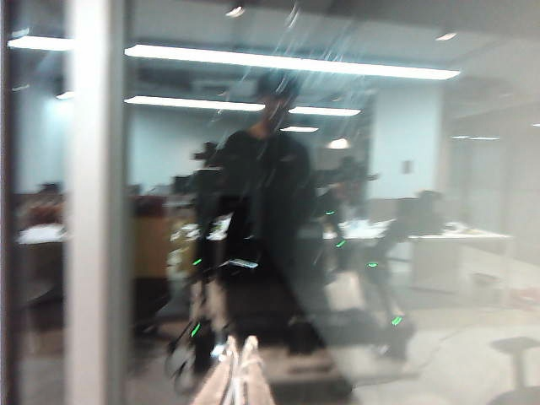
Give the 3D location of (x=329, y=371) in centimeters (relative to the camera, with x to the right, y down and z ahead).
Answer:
(15.5, 49.8, 113.8)

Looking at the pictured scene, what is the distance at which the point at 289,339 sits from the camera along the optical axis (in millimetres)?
1248

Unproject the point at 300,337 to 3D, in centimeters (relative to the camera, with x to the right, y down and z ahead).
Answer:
(7.6, 43.0, 123.5)

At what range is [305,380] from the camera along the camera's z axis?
1.10m

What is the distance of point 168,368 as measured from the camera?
3.762 feet

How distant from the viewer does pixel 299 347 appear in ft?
4.06

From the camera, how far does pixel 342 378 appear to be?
3.653 feet

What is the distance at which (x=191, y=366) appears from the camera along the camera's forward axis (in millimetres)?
1110

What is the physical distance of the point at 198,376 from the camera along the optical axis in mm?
1106

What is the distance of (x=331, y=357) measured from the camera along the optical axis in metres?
1.22

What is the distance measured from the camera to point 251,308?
4.845ft
